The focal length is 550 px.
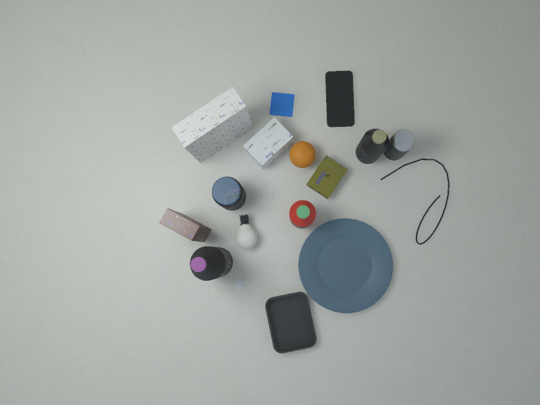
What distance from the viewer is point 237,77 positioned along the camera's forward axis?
1434 millimetres

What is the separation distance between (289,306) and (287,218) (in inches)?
8.75

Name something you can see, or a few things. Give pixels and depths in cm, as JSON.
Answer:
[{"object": "phone", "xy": [339, 98], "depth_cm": 140.9}, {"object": "bottle", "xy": [210, 262], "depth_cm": 115.6}, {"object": "plate", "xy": [345, 265], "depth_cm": 137.4}, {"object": "tray", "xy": [290, 322], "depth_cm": 136.7}]

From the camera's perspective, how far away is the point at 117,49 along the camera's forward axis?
145.3 centimetres

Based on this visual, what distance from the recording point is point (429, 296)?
1.36m

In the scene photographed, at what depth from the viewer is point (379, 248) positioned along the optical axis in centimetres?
136.7

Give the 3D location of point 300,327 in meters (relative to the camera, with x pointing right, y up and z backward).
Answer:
(0.075, -0.313, -1.365)

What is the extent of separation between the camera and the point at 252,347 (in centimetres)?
136.8

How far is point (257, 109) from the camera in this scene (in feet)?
4.67

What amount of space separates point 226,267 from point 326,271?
0.27 meters

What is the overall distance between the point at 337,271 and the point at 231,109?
485 millimetres

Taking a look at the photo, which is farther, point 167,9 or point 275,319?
point 167,9

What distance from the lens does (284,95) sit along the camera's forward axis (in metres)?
1.42

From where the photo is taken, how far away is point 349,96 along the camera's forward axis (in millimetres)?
1409

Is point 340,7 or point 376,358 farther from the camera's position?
point 340,7

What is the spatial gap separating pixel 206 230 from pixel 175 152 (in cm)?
23.6

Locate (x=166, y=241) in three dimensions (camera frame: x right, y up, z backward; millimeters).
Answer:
(-265, -99, -1401)
